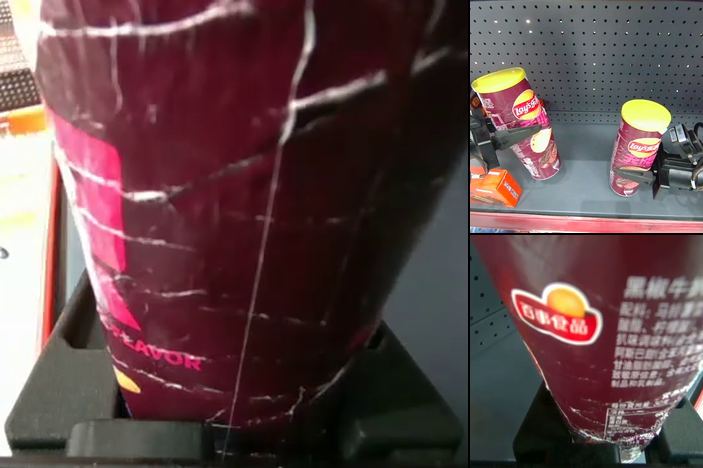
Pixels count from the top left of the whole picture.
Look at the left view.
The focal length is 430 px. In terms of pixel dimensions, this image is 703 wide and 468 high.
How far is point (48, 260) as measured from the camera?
0.835ft

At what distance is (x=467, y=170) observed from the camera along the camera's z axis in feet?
1.113

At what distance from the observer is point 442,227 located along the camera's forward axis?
0.326 meters

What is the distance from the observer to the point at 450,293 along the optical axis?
280 mm

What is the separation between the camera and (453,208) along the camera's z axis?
34.5cm

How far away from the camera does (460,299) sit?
0.905 ft

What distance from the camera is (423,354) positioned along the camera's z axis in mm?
244
